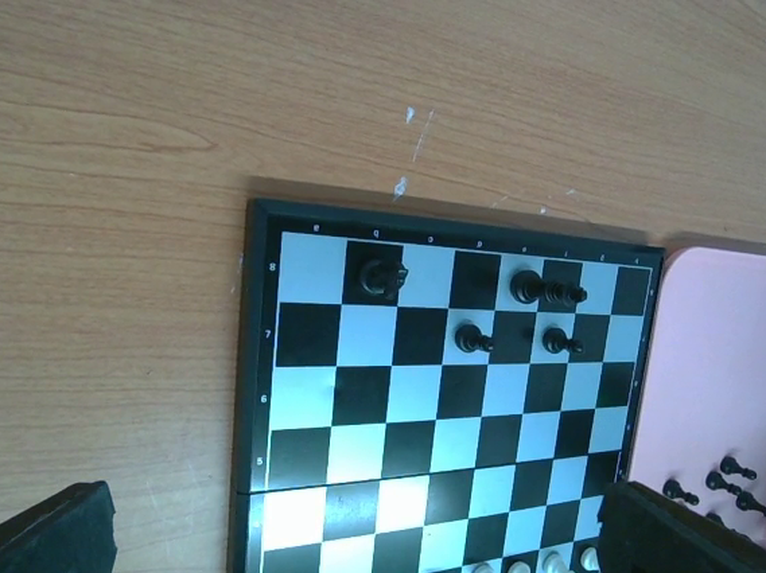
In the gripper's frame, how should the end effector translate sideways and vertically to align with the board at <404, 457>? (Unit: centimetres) Move the gripper 2.7 cm to the right and 11.8 cm down.
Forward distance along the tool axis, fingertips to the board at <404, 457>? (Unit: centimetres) The board at <404, 457> is 16.2 cm ahead.
